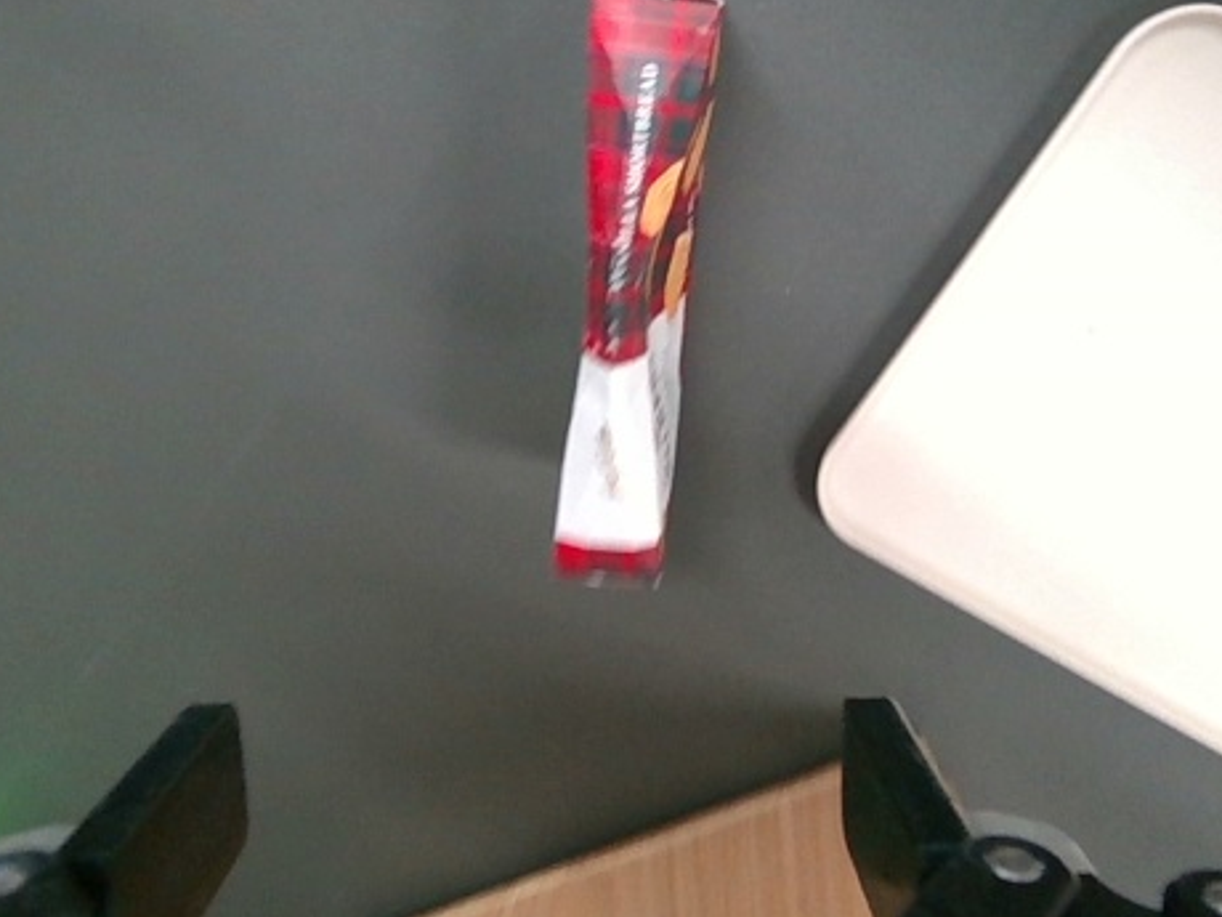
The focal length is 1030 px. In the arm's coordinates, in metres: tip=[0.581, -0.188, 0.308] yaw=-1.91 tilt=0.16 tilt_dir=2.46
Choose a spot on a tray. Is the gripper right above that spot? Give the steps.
Tray: at (1154, 439)
Spot straight below the gripper: (602, 355)
Gap right in the image: about 0.241 m
Gap up in the image: about -0.071 m
Image right, in the arm's axes = (cos(yaw), sin(yaw)) = (cos(-1.91), sin(-1.91)) = (-0.333, -0.943)
Image up, in the arm's axes = (-sin(yaw), cos(yaw)) = (0.943, -0.333)
Move = gap right * image right + gap up * image up = 0.241 * (-0.333, -0.943) + (-0.071) * (0.943, -0.333) = (-0.147, -0.204) m
New position = tip + move = (0.581, -0.188) + (-0.147, -0.204) = (0.434, -0.392) m
Length of the move = sqrt((-0.147)^2 + (-0.204)^2) = 0.251 m
Lined up (within 0.02 m)? 0.251 >= 0.02, so no
